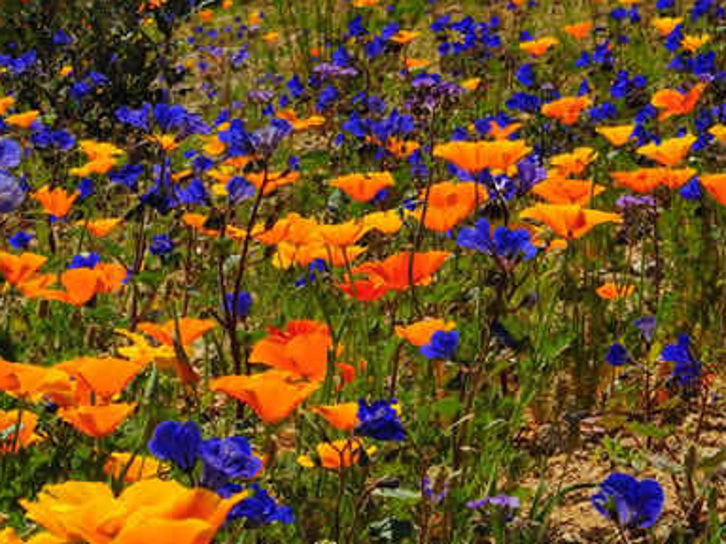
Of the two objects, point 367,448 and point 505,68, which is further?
point 505,68

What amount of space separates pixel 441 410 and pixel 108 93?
16.0ft

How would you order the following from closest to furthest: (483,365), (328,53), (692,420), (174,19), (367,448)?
1. (367,448)
2. (483,365)
3. (692,420)
4. (174,19)
5. (328,53)

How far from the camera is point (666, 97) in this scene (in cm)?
428

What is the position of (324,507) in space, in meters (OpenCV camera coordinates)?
(-0.08, 0.48, 2.40)

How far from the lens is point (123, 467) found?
6.91ft

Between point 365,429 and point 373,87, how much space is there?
5884 mm

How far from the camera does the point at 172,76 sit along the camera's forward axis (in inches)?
241

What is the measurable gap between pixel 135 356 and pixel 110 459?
0.23 metres

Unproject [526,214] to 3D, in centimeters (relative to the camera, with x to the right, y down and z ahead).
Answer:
(42, -15, 312)

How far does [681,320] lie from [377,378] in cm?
127

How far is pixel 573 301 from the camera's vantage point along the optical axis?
3931mm

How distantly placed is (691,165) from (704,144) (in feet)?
1.47

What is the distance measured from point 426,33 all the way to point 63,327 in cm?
723

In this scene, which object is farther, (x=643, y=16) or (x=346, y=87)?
(x=643, y=16)

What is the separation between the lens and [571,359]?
151 inches

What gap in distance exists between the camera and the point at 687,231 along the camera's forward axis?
4.72 metres

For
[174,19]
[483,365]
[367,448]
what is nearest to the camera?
[367,448]

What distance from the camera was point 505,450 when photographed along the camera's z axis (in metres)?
3.04

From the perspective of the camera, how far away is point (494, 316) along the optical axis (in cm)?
268

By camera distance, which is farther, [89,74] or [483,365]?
[89,74]

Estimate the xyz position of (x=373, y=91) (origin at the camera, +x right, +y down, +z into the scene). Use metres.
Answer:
(0.06, -1.15, 7.64)

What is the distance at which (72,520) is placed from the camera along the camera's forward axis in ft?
4.13
